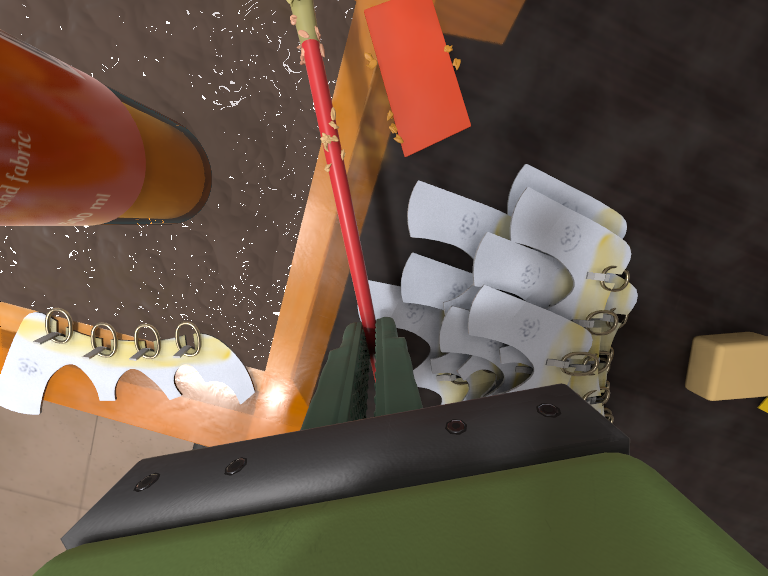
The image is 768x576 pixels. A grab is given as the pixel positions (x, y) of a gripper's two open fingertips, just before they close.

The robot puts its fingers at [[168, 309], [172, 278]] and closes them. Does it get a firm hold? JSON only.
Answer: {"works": false, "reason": "misses"}

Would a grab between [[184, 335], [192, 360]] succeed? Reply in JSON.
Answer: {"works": true}

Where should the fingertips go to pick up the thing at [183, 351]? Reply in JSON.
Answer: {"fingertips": [[167, 356], [203, 331]]}

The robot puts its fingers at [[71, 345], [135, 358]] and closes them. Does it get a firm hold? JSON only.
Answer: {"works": true}

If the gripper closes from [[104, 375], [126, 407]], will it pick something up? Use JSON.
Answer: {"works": false, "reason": "misses"}

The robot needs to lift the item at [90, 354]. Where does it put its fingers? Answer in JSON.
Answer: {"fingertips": [[100, 362], [105, 334]]}

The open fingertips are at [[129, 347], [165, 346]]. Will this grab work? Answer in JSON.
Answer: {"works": true}

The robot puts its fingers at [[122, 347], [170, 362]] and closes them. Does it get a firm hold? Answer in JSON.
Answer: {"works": true}

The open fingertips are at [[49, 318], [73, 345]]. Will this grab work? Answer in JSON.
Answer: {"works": true}

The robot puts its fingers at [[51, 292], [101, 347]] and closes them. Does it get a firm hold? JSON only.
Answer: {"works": false, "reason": "misses"}

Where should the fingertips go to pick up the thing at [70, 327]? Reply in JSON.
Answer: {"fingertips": [[27, 326], [87, 341]]}

